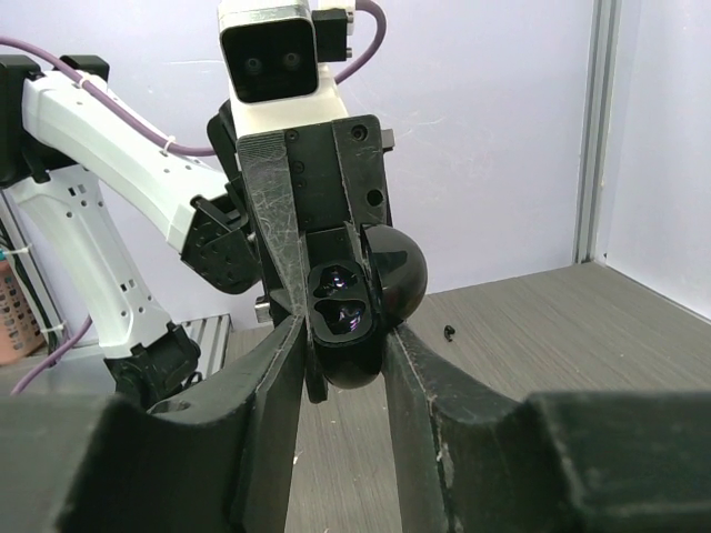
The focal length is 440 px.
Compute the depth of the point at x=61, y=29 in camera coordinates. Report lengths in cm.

Approximately 58.5 cm.

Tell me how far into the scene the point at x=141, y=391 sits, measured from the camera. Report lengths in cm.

That's 45.3 cm.

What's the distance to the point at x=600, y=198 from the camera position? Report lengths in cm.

Estimated at 82.2 cm.

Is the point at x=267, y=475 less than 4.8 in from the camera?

yes

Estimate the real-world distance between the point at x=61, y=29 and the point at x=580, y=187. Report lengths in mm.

885 mm or so.

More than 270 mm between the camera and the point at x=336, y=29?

no

